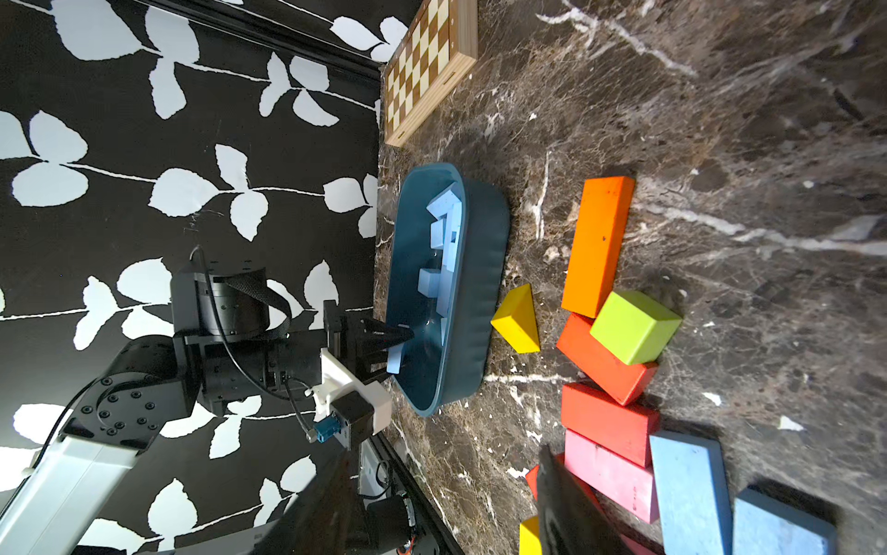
How far does the hand need to go straight ahead to be even with the tray at 480,269? Give it in centimetres.
20.4 cm along the approach axis.

The tray at 480,269, left or right of the fingertips, and how much? Give it in centimetres.
My estimate is 3.6 cm right.

